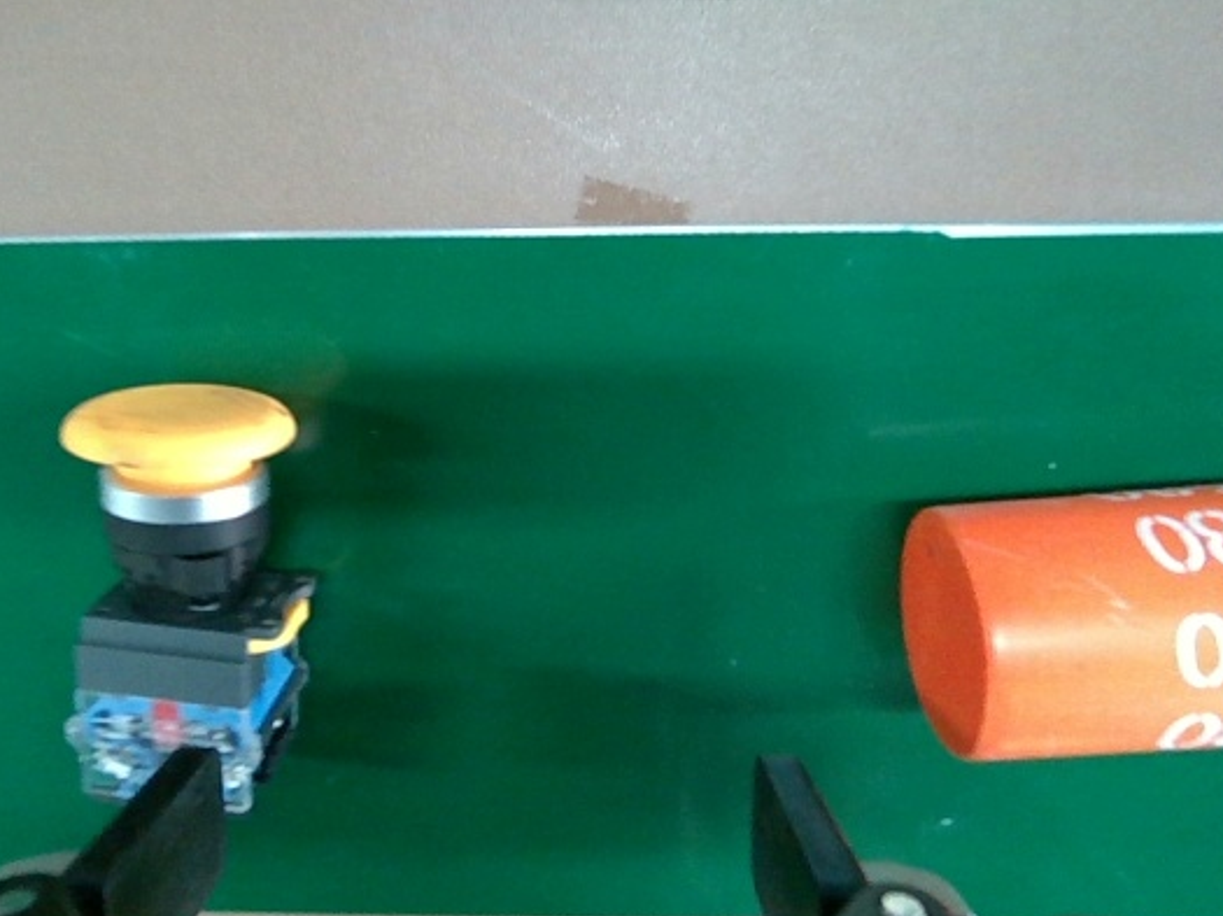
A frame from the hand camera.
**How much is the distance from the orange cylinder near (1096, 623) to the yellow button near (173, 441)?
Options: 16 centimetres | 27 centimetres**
16 centimetres

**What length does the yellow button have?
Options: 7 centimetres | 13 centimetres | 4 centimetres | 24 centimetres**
4 centimetres

